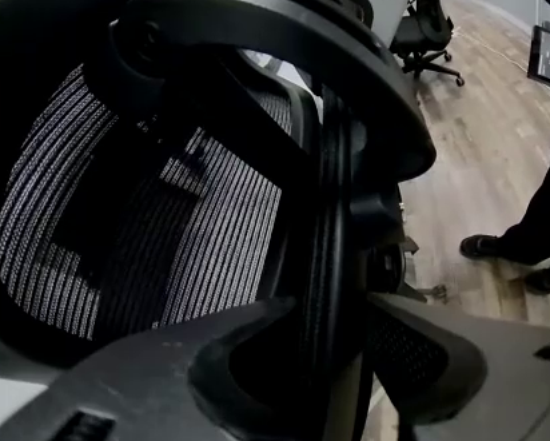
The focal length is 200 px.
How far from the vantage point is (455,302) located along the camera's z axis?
0.660 m

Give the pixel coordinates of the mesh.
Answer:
(120, 213)

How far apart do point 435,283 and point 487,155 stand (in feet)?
2.562

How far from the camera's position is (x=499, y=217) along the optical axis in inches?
22.57

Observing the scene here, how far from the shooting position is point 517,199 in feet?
1.687

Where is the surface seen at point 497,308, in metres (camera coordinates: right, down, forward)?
(0.921, 0.443, 0.514)

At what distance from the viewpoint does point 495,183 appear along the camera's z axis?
0.608 m

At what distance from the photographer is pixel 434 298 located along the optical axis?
29.18 inches

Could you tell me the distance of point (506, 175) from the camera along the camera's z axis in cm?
56.5

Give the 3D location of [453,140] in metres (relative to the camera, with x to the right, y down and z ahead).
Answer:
(1.064, -0.473, 0.842)

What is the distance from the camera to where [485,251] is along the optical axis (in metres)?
0.576

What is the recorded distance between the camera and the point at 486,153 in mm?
664
